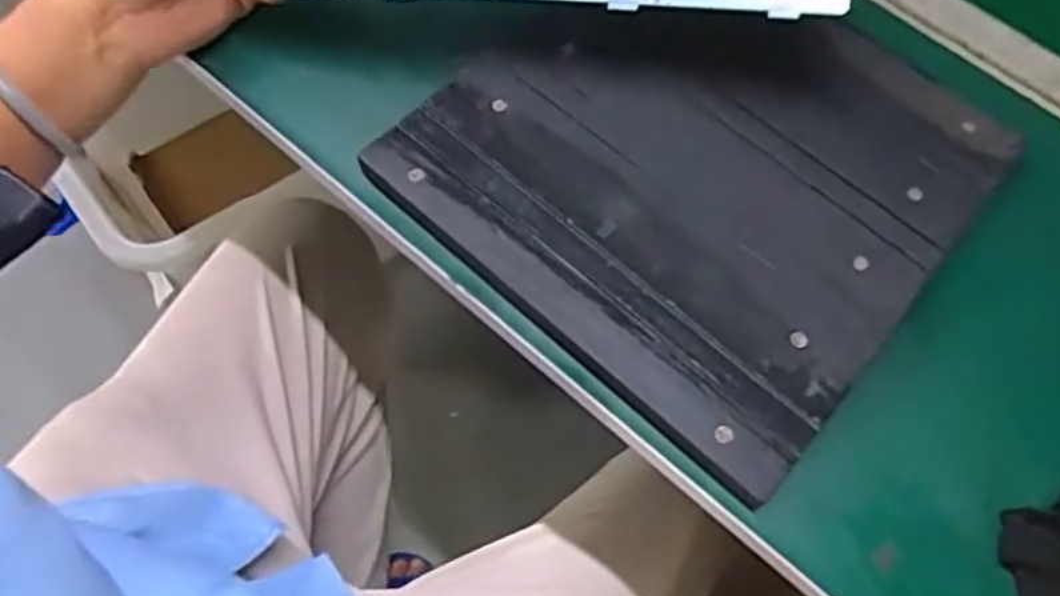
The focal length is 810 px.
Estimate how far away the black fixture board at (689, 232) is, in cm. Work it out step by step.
Edge pixels: (457, 69), (844, 400)
Physical size ≈ 25.7 cm
Size in pixels = √((844 - 457)² + (400 - 69)²) = 509 px
Distance from the camera = focal length × physical size / size in pixels = 810 × 25.7 / 509 = 40.9 cm
